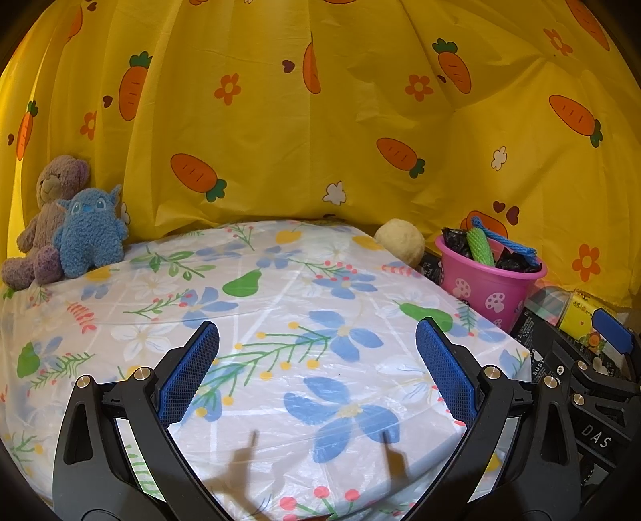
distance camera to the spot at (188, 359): 7.7 cm.
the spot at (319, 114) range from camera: 46.8 cm.
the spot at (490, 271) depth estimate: 28.9 cm.
